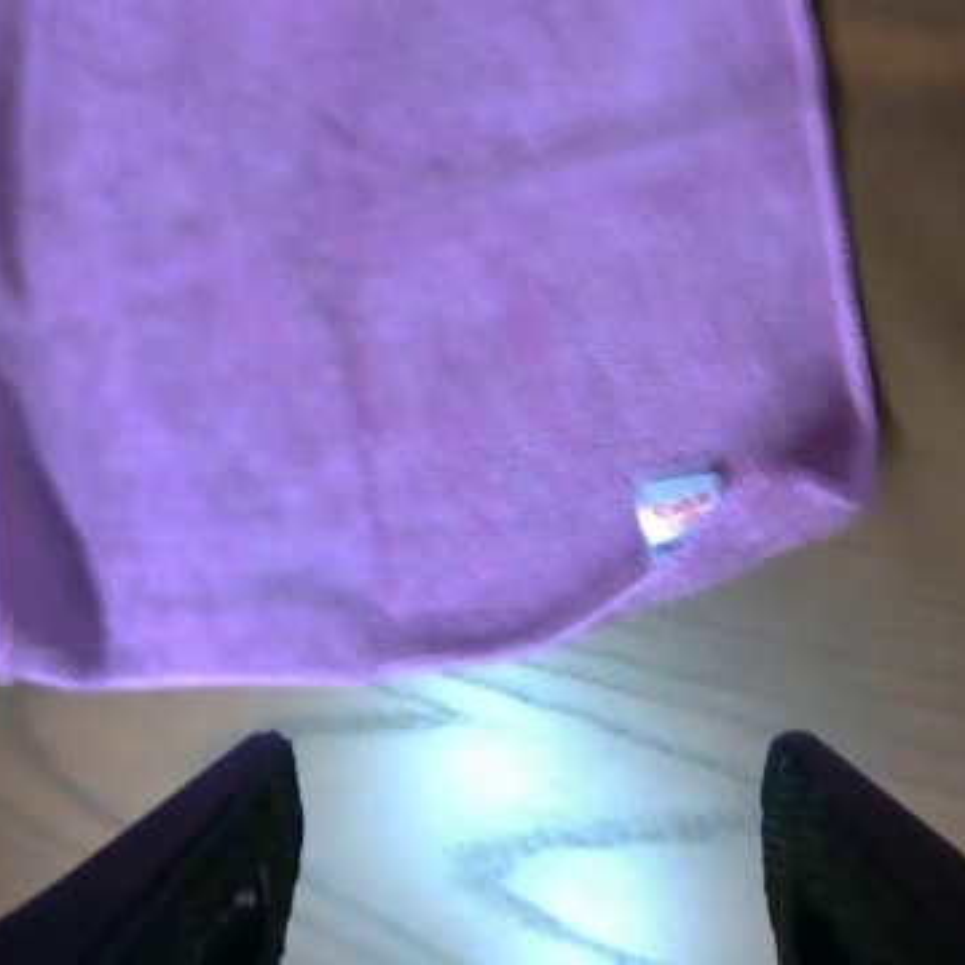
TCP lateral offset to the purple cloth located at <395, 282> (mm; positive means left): 39
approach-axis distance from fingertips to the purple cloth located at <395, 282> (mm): 189
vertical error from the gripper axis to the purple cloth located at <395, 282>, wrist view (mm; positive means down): -16
